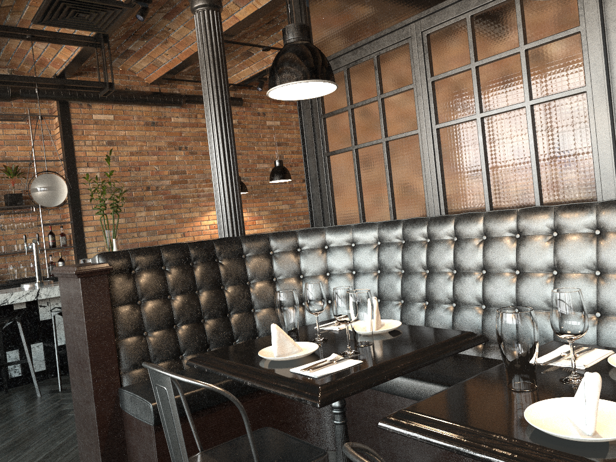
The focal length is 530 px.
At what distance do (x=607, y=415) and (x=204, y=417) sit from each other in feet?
6.33

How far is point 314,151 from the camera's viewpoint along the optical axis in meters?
4.30

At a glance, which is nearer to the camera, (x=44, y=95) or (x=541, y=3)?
(x=541, y=3)

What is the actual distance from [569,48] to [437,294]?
1.44 m

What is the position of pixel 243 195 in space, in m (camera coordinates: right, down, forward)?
(-1.04, -0.58, 8.69)

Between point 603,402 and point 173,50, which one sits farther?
point 173,50

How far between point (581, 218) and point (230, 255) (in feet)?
6.51

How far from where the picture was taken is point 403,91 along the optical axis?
11.7ft

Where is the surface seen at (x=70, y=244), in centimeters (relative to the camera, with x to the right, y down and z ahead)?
(-325, 19, 730)

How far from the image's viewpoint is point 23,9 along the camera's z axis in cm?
539

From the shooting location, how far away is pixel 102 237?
7.25 m

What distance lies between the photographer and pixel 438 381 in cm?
231

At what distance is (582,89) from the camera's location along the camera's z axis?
269 centimetres

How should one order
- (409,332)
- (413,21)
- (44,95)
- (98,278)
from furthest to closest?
(44,95) > (413,21) > (98,278) > (409,332)

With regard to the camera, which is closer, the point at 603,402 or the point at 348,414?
the point at 603,402

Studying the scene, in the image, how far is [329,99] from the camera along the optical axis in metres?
4.17

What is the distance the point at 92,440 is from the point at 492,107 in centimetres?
287

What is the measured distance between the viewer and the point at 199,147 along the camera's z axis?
823 centimetres

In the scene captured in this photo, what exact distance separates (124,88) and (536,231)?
657 centimetres

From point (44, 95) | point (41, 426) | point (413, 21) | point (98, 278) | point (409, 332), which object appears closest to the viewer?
point (409, 332)

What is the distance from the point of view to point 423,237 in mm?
3004

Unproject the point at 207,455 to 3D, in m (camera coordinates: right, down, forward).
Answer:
(-0.36, 0.81, 1.91)

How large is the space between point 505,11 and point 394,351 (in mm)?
2119
